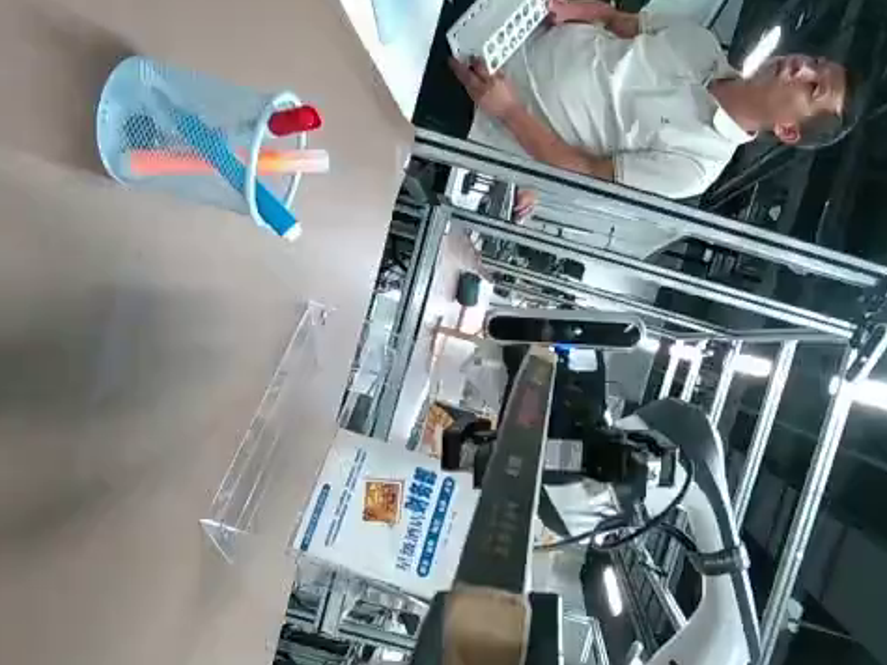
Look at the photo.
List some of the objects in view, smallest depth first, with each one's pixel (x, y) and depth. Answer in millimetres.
red marker: [303, 118]; 435 mm
blue marker: [206, 141]; 454 mm
blue mesh pen holder: [185, 133]; 456 mm
orange marker: [142, 163]; 464 mm
white printed sign: [378, 510]; 902 mm
clear acrylic stand: [279, 456]; 1007 mm
metal frame: [422, 264]; 1864 mm

